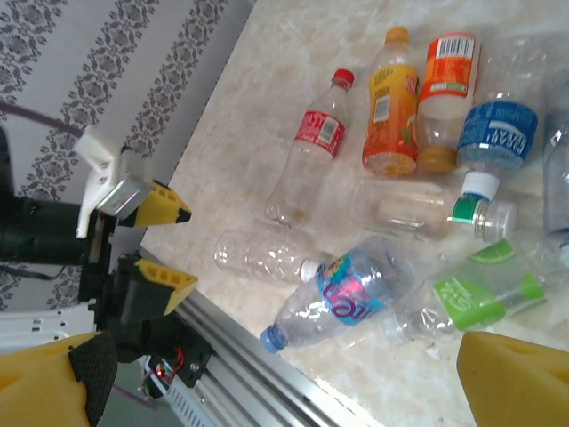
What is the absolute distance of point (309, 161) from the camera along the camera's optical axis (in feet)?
1.603

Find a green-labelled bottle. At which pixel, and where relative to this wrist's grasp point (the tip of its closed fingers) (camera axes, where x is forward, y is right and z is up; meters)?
(480, 294), offset (0.196, 0.162, -0.029)

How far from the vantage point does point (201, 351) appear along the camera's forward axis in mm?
538

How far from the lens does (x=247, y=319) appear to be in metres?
0.515

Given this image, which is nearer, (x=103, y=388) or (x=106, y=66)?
(x=103, y=388)

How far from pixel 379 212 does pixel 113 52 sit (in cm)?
63.2

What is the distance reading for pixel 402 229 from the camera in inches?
16.16

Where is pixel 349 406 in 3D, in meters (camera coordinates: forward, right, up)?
(0.383, 0.072, -0.208)

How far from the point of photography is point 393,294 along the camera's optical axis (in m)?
0.355

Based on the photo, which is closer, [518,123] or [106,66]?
[518,123]

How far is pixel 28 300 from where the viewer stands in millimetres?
711

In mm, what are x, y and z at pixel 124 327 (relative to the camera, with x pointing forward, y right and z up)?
(491, -227, -156)

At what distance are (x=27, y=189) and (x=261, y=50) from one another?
54.1cm

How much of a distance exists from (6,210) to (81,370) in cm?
25.0

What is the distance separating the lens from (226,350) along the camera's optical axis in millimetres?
526

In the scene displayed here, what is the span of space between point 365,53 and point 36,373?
582mm

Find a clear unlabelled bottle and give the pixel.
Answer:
(262, 253)

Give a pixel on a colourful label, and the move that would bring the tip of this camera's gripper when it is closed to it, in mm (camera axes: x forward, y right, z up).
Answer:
[342, 298], offset (262, 58, -47)

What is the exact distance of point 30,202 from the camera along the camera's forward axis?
0.930 feet

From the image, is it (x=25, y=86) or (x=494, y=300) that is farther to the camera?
(x=25, y=86)
